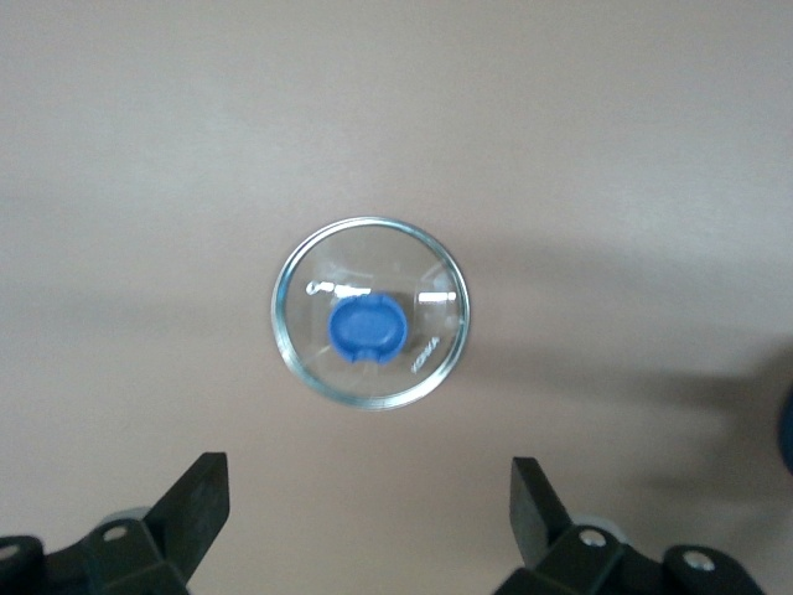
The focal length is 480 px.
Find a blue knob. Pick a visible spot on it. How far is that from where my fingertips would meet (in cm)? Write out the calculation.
Where the fingertips would meet: pixel (370, 484), depth: about 16.4 cm
Blue knob: pixel (367, 325), depth: about 37.1 cm
Forward = object depth - fingertip depth = 37.1 - 16.4 = 20.7 cm
Right of the fingertips: about -1.5 cm
Down from the fingertips: about -4.5 cm
Straight-line distance = sqrt(forward^2 + right^2 + down^2) = sqrt(20.7^2 + (-1.5)^2 + (-4.5)^2) = 21.2 cm
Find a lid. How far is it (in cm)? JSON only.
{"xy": [369, 298], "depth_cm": 36.8}
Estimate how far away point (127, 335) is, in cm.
43.2
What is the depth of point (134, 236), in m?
0.416
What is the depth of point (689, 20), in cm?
38.2
